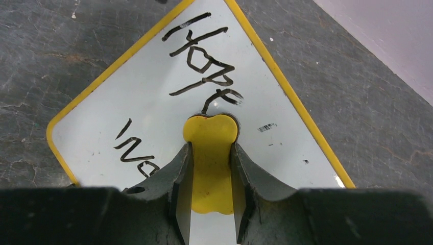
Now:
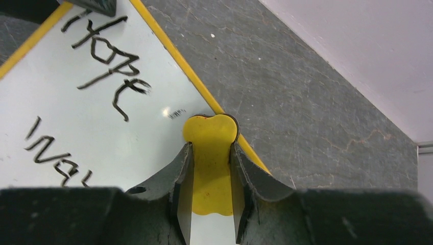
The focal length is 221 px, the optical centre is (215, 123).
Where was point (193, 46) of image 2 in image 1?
hidden
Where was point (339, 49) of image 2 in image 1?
[403, 52]
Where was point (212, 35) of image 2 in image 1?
[271, 39]
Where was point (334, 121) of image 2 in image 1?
[396, 129]
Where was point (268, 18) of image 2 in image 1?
[326, 21]
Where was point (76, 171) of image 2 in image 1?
hidden
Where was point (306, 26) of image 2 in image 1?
[365, 29]
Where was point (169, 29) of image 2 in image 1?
hidden
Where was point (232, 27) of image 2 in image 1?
[290, 30]
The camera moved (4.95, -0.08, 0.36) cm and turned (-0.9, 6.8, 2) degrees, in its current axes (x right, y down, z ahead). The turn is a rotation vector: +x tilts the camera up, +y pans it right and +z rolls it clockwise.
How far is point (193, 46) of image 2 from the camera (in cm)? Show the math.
Same point in image 1: hidden, so can't triangulate
Estimated depth ~ 35.0 cm
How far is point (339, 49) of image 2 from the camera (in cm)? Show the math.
Same point in image 1: (403, 52)
Lens distortion: small
With the camera's turn undone = (403, 52) rotated by (0.9, -6.8, -2) degrees = (360, 49)
Disparity in x = 360 - 339 = 21 px
Pixels from centre = 360 - 215 = 145 px
Depth = (focal length * move right - pixels from centre * move ahead) / disparity = (221 * 4.95 - 145 * 0.36) / 21 = (1093.95 - 52.2) / 21 = 1041.75 / 21 = 49.6 cm
